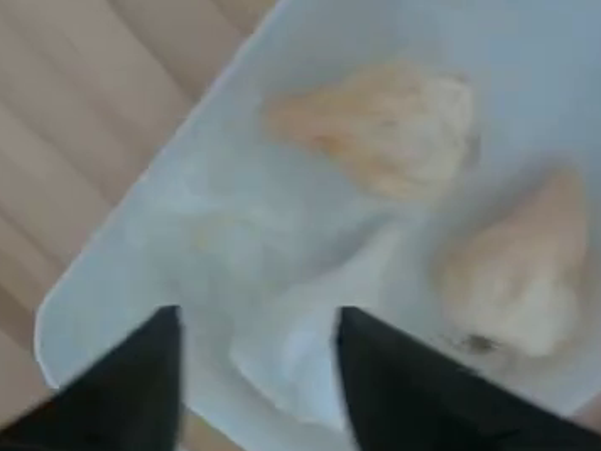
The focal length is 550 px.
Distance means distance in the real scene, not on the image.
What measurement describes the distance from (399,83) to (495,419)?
12.8 cm

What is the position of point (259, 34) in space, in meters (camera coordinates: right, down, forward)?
(-0.015, -0.067, 0.194)

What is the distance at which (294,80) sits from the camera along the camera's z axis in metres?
0.20

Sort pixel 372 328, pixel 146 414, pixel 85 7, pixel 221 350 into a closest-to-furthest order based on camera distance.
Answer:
pixel 146 414
pixel 372 328
pixel 85 7
pixel 221 350

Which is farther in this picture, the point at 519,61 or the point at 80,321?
the point at 80,321

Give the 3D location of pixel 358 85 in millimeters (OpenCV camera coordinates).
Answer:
(18, -45, 185)

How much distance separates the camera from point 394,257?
7.85 inches

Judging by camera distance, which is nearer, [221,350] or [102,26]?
[102,26]

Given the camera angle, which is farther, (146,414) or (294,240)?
(294,240)

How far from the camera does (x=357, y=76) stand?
0.633 feet

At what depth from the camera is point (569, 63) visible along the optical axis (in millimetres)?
194

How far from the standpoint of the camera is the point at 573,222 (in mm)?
179

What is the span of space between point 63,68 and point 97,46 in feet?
0.05

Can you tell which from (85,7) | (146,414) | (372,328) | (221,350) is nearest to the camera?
(146,414)

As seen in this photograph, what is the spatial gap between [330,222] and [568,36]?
9.6cm

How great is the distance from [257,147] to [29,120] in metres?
0.09

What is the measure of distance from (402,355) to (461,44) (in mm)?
139

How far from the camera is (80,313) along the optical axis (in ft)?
0.72

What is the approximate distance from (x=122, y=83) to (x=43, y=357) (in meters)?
0.12

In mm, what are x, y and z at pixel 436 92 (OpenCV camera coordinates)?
(39, -40, 174)

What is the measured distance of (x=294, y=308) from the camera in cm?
19.4

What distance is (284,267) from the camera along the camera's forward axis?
0.664 ft

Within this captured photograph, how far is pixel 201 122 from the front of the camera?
20.0cm
